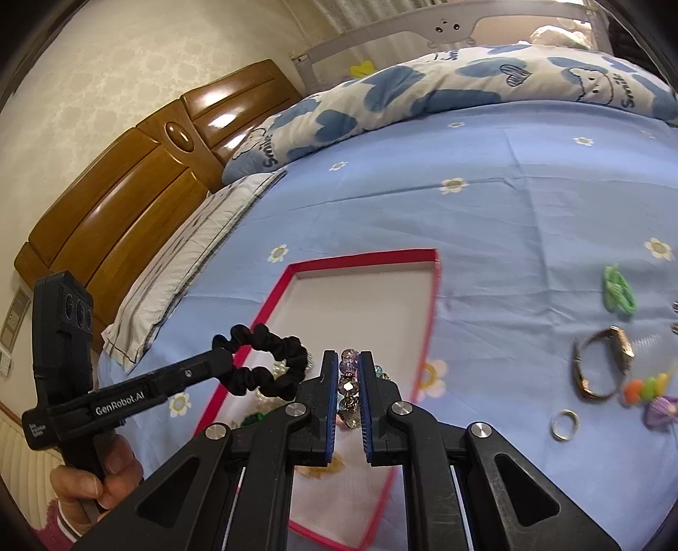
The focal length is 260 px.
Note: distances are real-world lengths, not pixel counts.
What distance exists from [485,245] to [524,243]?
4.7 cm

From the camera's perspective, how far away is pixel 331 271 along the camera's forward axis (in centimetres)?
34.8

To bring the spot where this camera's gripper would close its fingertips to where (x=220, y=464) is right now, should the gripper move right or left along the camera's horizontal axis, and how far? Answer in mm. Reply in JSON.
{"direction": "left", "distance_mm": 35}

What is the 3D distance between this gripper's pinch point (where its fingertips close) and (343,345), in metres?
0.138

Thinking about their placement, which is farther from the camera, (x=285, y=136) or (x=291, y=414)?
(x=285, y=136)

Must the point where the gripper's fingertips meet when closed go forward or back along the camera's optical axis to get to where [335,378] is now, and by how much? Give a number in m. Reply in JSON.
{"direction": "back", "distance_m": 0.029}

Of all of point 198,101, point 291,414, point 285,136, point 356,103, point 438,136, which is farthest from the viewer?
point 198,101

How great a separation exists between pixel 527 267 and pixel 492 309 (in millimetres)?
66

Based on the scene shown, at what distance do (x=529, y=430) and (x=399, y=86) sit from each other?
856 mm

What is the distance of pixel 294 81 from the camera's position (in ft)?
4.198

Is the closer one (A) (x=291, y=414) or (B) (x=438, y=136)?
(A) (x=291, y=414)

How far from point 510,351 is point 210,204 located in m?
0.923

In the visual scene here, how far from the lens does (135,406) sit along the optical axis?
9.4 centimetres

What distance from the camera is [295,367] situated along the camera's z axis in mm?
236

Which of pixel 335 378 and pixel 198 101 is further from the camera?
pixel 198 101

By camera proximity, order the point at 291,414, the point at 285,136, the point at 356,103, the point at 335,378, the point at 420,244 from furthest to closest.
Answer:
1. the point at 285,136
2. the point at 356,103
3. the point at 420,244
4. the point at 335,378
5. the point at 291,414

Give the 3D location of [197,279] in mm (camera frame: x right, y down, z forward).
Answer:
(-361, -30, 572)

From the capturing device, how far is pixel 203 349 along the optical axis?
372 millimetres

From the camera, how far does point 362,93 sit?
2.113ft

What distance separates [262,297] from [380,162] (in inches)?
15.04

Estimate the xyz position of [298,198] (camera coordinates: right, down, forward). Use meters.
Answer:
(-0.107, -0.218, 0.583)

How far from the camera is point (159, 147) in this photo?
76.8 centimetres

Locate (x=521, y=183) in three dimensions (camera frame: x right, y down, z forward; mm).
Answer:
(258, -157, 294)

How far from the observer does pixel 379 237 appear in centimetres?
35.8

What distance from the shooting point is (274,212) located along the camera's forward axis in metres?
0.601

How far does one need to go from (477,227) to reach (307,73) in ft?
5.482

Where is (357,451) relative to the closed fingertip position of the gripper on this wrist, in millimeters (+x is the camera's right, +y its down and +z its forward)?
(10, 93, 55)
